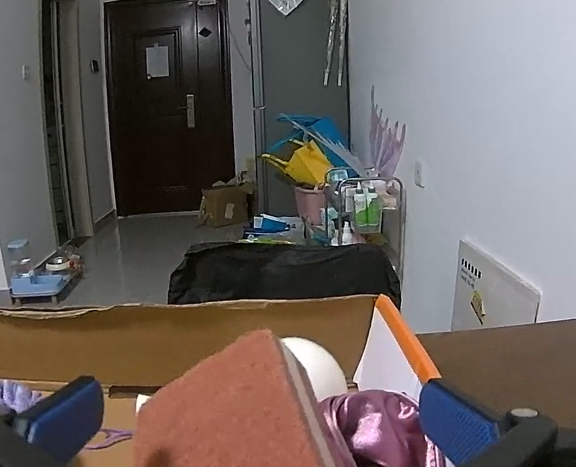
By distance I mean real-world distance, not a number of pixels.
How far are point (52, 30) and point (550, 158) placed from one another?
3624mm

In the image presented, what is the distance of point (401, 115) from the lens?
6.029ft

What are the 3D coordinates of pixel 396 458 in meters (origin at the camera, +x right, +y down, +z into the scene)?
(0.045, 0.089, 0.177)

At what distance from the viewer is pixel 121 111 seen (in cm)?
441.6

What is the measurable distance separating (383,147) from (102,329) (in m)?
1.944

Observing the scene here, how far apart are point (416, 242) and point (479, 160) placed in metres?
0.588

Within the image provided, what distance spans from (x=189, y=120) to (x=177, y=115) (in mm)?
128

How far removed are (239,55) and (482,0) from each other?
3.639 metres

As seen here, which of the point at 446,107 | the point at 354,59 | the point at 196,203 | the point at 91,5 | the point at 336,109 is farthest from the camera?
the point at 196,203

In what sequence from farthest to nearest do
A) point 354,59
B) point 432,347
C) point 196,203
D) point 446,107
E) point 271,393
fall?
point 196,203, point 354,59, point 446,107, point 432,347, point 271,393

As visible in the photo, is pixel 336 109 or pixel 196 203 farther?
pixel 196 203

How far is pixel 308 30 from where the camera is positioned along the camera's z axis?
270.3 cm

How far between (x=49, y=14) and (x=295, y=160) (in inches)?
93.28

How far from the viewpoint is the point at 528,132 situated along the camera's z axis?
3.117 ft

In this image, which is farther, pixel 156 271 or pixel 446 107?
pixel 156 271

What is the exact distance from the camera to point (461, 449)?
10.7 centimetres

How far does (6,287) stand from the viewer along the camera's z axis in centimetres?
244.7

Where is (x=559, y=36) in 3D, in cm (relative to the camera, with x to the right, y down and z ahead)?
(52.7, -38.9, 78.1)

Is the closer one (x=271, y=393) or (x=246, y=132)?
(x=271, y=393)

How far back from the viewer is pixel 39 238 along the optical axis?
2956 mm

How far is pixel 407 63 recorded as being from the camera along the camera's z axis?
67.79 inches

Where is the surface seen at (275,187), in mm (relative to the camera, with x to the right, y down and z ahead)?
(-72, -276, 2920)

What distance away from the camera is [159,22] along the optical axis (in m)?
4.238
